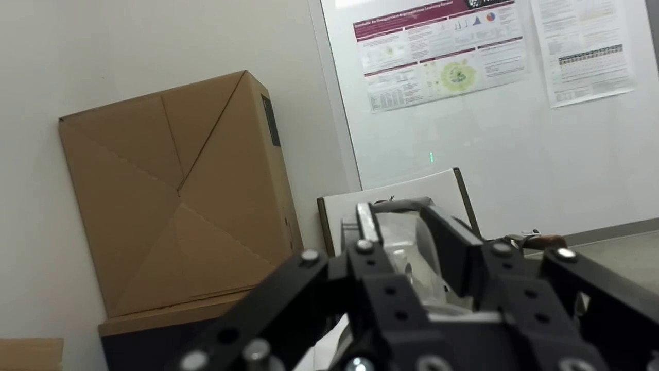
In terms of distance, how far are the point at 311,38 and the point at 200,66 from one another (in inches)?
15.24

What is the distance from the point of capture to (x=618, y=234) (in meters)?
2.15

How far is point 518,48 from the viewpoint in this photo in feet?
7.08

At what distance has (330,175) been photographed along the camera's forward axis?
128.7cm

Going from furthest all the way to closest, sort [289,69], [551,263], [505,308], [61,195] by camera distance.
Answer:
[289,69], [61,195], [551,263], [505,308]

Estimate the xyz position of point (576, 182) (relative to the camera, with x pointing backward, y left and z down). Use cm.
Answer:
(-216.5, -141.5, -1.8)

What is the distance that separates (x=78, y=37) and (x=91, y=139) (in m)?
0.41

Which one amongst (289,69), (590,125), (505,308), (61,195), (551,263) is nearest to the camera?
(505,308)

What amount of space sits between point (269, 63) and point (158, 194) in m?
0.56

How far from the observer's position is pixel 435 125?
7.184ft

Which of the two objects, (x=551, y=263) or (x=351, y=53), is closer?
(x=551, y=263)

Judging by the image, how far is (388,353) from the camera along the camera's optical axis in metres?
0.08

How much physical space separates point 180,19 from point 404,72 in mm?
1308

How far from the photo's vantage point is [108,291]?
1055mm

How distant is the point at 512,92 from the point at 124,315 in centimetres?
215.9

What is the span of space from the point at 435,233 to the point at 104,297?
1160 mm

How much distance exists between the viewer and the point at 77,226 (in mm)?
1026

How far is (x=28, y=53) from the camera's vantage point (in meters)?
0.97

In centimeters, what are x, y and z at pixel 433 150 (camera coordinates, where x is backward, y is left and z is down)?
(-219.1, -60.3, -20.7)

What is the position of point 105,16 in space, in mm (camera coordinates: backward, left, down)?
(-1266, 748, -568)

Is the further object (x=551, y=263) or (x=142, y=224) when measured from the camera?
(x=142, y=224)

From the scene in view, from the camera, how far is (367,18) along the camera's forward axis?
2199mm

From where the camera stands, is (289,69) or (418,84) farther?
(418,84)
